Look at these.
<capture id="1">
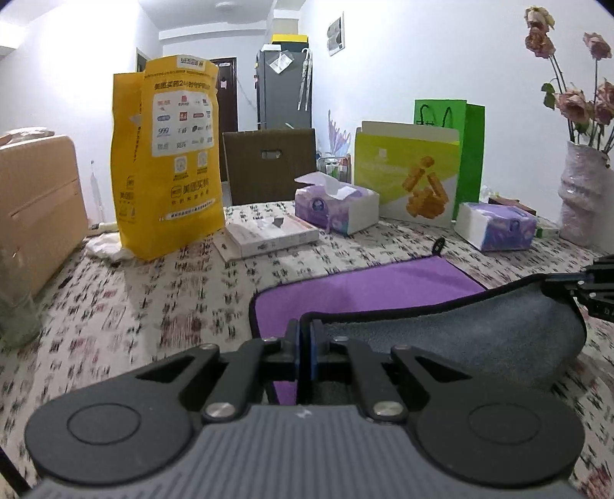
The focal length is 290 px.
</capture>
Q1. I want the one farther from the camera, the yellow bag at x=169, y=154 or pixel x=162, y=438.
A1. The yellow bag at x=169, y=154.

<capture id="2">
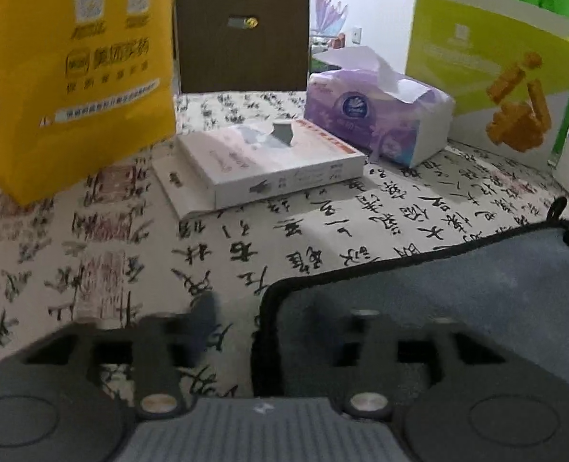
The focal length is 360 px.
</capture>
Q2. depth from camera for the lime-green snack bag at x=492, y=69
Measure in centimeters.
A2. 32.4 centimeters.

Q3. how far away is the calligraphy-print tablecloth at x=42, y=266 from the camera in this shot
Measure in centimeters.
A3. 17.8 centimeters.

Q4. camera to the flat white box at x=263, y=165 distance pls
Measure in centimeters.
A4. 24.9 centimeters.

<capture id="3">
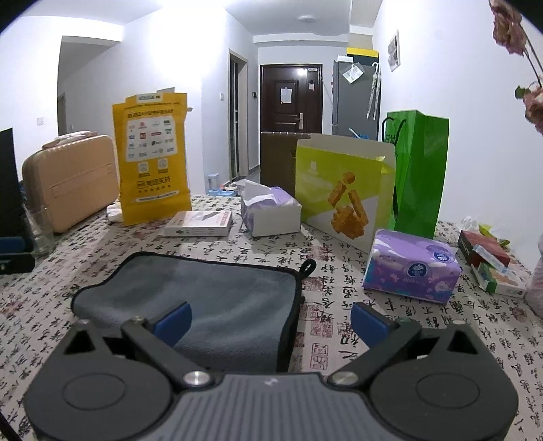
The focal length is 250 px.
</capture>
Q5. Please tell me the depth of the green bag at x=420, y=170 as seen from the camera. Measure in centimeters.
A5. 38.8 centimeters.

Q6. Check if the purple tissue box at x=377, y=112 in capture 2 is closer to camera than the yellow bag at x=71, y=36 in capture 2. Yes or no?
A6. No.

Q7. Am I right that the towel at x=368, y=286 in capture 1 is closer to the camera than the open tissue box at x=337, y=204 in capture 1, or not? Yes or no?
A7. Yes.

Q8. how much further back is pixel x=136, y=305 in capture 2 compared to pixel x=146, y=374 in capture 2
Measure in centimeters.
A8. 10.1 centimeters.

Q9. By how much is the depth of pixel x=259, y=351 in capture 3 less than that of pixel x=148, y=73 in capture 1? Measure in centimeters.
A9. 8.6 centimeters.

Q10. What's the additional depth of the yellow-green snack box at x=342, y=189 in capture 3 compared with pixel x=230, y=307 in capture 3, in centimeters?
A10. 14.3 centimeters.

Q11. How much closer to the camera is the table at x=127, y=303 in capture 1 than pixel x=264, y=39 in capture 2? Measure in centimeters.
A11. 61.5 centimeters.

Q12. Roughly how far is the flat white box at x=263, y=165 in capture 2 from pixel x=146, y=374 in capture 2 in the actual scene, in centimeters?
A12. 19.8 centimeters.

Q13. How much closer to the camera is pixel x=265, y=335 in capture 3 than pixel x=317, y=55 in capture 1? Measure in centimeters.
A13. 212.6 centimeters.

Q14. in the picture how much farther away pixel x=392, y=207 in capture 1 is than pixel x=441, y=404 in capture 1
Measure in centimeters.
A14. 49.3 centimeters.

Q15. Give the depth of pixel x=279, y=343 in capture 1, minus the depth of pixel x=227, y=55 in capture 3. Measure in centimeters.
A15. -264.3 centimeters.

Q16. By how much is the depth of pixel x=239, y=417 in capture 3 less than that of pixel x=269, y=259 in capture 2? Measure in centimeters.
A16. 16.2 centimeters.

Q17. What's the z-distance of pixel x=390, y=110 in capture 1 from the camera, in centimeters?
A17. 141.7 centimeters.

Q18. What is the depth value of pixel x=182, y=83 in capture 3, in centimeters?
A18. 230.6 centimeters.

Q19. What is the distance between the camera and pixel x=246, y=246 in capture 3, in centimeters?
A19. 45.5 centimeters.

